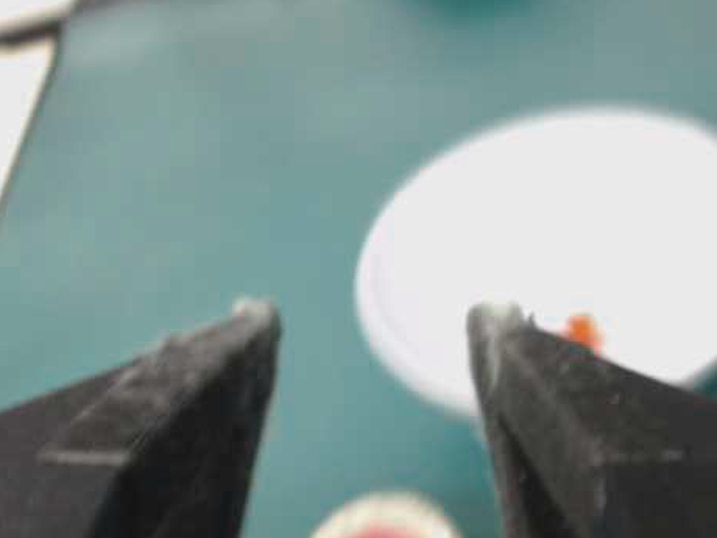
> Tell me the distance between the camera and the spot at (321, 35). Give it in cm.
66.2 centimeters
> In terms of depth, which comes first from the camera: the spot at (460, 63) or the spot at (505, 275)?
the spot at (505, 275)
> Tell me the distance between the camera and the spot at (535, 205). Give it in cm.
44.6 centimeters
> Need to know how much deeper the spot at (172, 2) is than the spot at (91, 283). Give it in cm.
22.1 centimeters
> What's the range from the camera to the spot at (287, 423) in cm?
43.1 centimeters
